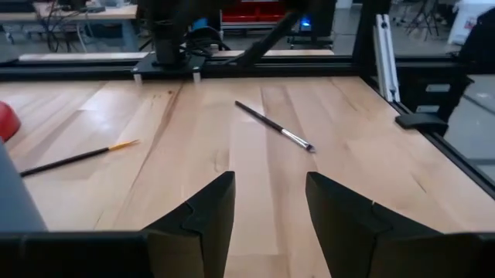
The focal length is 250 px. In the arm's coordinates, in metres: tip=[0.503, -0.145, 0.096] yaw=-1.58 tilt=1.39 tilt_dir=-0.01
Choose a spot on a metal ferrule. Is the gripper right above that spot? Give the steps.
Metal ferrule: pixel (295, 139)
Going straight down, the gripper lands: below the image
Error right in the image ≈ 0.046 m
Error up in the image ≈ 0.176 m
Image right, in the arm's axes = (cos(yaw), sin(yaw)) = (cos(-1.58), sin(-1.58)) = (-0.009, -1.000)
Image up, in the arm's axes = (-sin(yaw), cos(yaw)) = (1.000, -0.009)
Move = error right * image right + error up * image up = 0.046 * (-0.009, -1.000) + 0.176 * (1.000, -0.009) = (0.176, -0.048) m
Target = tip + move = (0.503, -0.145) + (0.176, -0.048) = (0.679, -0.193) m
Length of the move = sqrt(0.176^2 + (-0.048)^2) = 0.182 m
Lined up (within 0.02 m)? 0.182 >= 0.02, so no
